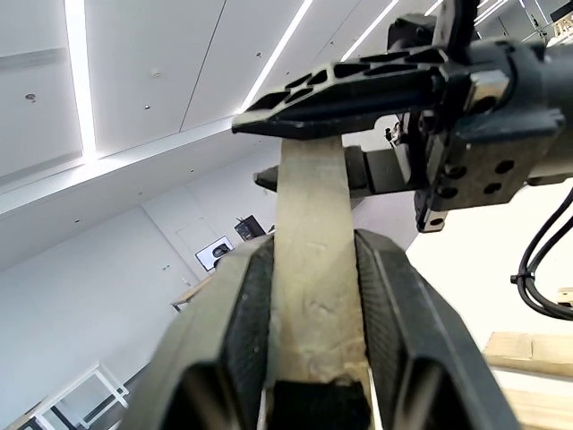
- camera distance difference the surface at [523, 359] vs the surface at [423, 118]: 7.0 inches
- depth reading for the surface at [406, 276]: 2.5 inches
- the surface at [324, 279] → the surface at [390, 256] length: 0.8 inches
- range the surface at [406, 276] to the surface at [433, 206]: 2.8 inches
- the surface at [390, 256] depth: 2.7 inches
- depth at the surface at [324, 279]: 3.2 inches
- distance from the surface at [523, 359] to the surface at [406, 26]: 13.9 inches
